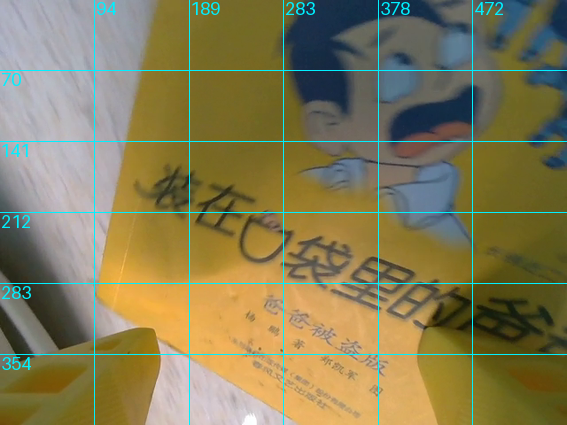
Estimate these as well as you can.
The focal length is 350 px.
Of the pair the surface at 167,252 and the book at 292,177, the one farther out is the surface at 167,252.
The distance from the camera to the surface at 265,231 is 9cm.
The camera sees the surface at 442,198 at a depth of 8cm.
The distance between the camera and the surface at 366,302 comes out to 9cm.
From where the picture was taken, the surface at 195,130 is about 9cm away.
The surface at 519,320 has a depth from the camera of 8cm.
